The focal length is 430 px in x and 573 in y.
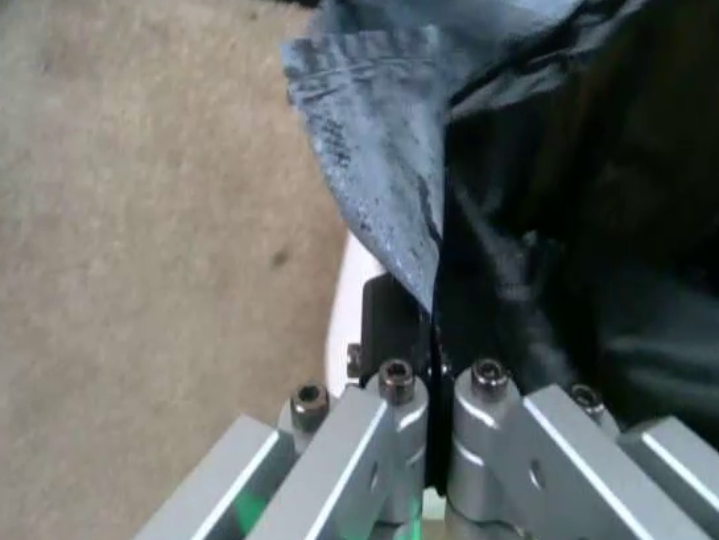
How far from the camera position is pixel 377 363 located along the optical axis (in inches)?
3.90

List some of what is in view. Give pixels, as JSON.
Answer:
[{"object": "bag", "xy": [591, 210]}]

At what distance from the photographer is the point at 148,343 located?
379 millimetres

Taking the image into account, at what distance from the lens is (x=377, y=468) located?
0.08m

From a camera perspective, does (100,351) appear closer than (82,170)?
Yes

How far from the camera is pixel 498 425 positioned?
0.09m

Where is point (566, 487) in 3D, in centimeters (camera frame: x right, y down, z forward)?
(3.4, 2.7, 6.9)

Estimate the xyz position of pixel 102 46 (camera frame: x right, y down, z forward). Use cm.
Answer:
(-28.7, -18.7, 48.8)

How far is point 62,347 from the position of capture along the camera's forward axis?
361 mm

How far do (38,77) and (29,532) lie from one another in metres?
0.34

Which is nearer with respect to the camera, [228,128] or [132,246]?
[132,246]

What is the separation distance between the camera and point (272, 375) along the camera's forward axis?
0.40 m

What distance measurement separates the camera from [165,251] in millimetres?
416

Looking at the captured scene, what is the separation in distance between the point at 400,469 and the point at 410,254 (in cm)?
4.1

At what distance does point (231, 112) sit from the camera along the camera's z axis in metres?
0.50

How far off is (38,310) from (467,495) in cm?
40.0

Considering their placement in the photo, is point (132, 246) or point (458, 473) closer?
point (458, 473)

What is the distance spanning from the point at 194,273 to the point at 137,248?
0.05 metres
